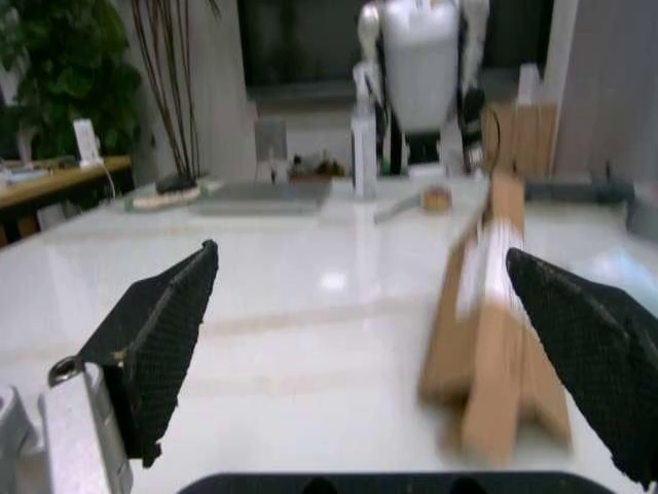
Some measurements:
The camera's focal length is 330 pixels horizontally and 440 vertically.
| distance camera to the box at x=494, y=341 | 0.26 m. |
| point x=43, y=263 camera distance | 0.60 m. |
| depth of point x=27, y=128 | 2.35 m. |
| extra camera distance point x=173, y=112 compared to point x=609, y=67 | 1.03 m. |
